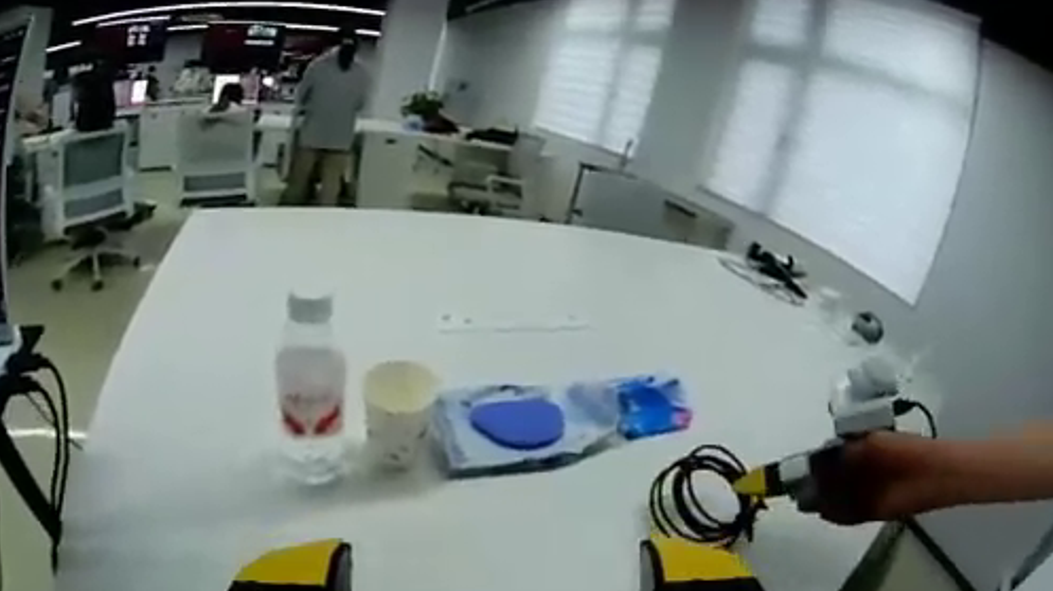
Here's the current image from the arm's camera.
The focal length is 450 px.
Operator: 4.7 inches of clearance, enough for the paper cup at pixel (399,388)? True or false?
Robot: true
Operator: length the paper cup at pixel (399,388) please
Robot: 3.9 inches.
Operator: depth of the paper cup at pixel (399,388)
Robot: The paper cup at pixel (399,388) sits about 15.3 inches away.
